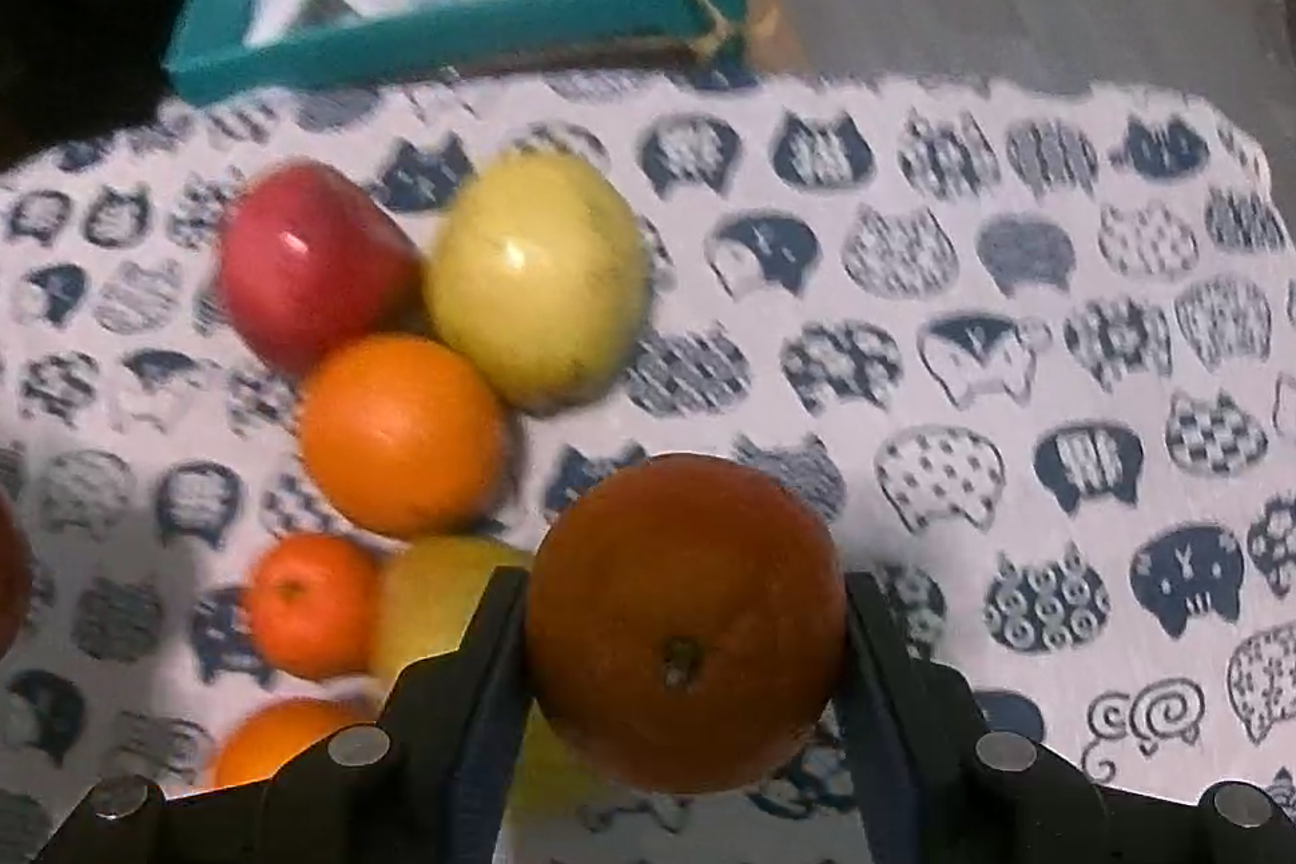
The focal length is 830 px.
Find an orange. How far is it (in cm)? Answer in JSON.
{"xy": [687, 621], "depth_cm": 8.9}
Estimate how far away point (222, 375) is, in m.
0.280
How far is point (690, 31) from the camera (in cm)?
44.3
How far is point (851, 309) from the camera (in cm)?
29.0
